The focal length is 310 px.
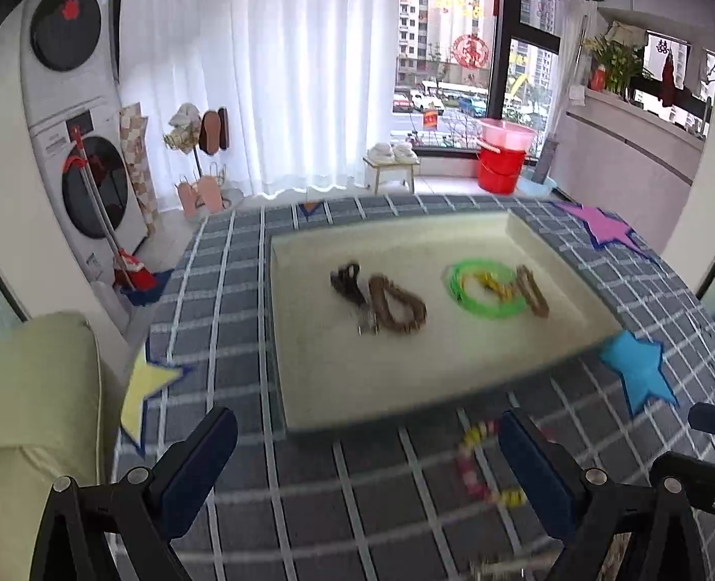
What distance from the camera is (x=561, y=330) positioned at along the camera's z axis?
24.5 cm

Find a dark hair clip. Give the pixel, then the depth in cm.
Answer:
(346, 281), 26.8 cm

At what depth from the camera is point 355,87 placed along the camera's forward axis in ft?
4.799

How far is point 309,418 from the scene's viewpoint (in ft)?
0.625

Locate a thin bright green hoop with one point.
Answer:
[484,289]

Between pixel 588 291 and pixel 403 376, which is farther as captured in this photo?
pixel 588 291

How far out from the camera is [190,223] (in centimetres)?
160.1

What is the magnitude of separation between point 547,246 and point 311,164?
5.463 ft

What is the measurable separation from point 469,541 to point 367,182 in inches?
72.43

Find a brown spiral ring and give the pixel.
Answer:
[397,307]

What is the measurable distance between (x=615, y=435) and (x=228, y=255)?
1.371 feet

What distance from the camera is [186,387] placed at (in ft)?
0.690

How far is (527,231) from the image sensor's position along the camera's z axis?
1.084 ft

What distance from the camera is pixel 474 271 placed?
292mm

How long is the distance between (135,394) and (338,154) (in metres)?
1.753

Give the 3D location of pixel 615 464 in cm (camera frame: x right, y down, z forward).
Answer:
(19.0, 12.3, 14.5)

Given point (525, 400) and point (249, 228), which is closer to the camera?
point (525, 400)

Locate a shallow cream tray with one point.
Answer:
(364, 378)

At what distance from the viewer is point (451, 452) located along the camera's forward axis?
0.172 meters

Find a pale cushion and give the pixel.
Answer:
(33, 429)

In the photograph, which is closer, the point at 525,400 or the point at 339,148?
the point at 525,400

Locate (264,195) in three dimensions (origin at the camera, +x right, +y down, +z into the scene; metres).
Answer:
(-0.569, -0.588, 1.804)

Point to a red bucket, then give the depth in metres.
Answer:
(501, 167), 1.686 metres
